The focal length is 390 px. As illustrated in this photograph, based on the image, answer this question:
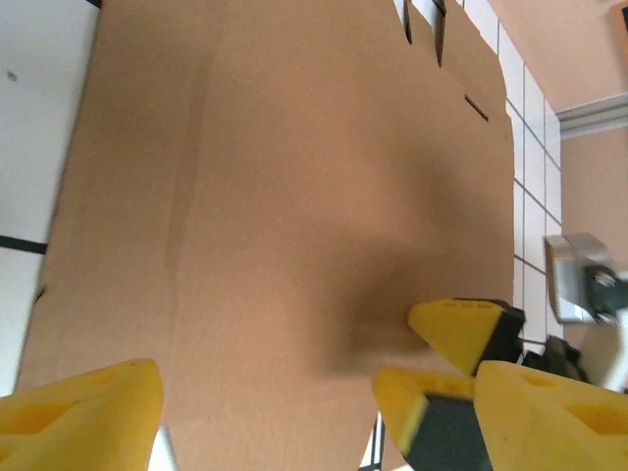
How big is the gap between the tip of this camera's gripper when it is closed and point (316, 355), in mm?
134

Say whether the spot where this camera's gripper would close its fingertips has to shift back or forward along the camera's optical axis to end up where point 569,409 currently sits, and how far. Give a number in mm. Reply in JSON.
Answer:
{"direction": "back", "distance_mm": 25}

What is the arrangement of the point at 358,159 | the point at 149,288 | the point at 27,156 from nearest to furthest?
the point at 27,156, the point at 149,288, the point at 358,159

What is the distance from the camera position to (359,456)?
0.242 m

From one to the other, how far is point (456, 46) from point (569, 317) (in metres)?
0.316

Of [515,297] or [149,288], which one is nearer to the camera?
[149,288]

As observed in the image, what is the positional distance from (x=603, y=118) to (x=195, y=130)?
79.3 cm

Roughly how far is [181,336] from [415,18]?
32.7cm

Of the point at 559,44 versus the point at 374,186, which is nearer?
the point at 374,186

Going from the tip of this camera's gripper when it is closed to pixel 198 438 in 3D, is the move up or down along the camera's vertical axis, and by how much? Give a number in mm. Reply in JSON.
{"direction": "down", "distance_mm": 54}

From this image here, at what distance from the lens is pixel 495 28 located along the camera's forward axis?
48.6 cm

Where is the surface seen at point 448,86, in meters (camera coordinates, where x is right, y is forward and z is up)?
(0.133, 0.376, 0.147)

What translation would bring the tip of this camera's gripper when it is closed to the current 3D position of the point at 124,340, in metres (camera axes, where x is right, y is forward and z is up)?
(-0.075, 0.057, -0.006)

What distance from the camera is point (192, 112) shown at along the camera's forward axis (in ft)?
0.590

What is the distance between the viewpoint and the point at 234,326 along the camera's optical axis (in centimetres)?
18.7

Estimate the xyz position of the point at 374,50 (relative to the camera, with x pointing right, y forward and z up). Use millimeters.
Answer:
(47, 289, 140)

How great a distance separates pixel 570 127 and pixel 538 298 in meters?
0.398

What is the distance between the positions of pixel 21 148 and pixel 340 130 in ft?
0.574

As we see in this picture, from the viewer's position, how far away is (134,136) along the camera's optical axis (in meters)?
0.160

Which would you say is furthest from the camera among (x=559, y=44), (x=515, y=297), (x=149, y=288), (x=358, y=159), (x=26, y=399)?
(x=559, y=44)

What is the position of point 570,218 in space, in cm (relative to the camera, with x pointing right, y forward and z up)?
(46.5, 69.2, 3.5)

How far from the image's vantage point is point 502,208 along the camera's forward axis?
1.498 feet

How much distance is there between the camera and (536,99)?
59.5 centimetres

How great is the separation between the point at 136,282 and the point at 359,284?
14.4cm

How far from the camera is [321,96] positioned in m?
0.245

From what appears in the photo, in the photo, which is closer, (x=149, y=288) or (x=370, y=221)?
(x=149, y=288)

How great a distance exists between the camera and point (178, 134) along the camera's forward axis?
174 millimetres
